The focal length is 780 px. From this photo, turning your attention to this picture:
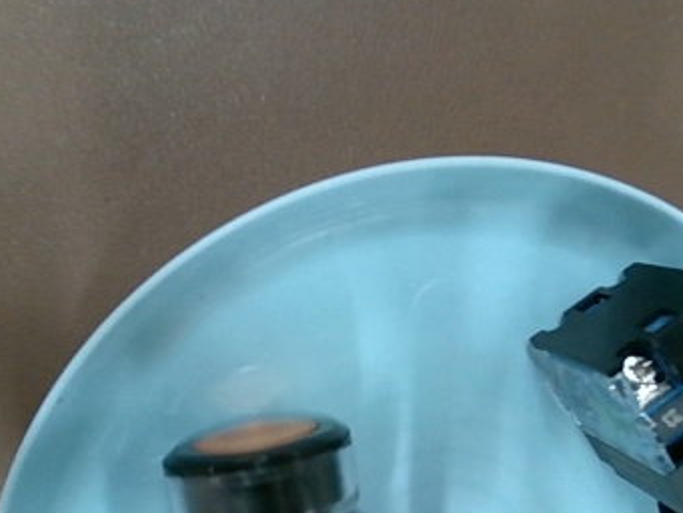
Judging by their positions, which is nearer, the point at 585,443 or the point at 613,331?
the point at 613,331

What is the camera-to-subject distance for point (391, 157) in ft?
0.525

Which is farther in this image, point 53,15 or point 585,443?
point 585,443

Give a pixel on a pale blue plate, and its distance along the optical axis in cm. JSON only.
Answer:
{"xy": [505, 299], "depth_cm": 16.3}

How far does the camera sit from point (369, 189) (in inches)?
5.65

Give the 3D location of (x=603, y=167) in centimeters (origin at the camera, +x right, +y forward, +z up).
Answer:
(5.6, 16.7, 1.9)

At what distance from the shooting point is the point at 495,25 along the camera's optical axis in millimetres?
160

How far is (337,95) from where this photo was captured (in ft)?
0.514

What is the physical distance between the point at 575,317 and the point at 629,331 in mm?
17

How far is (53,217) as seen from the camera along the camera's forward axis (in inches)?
5.93

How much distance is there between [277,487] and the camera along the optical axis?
0.432 feet

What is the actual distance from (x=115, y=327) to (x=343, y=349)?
0.046 metres

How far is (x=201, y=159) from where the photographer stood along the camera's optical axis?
0.154m

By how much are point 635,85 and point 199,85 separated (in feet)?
0.295

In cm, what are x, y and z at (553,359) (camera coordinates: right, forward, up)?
(4.2, 15.3, -2.1)

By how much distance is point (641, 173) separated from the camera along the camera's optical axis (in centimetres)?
16.9

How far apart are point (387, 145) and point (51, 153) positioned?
6.5cm
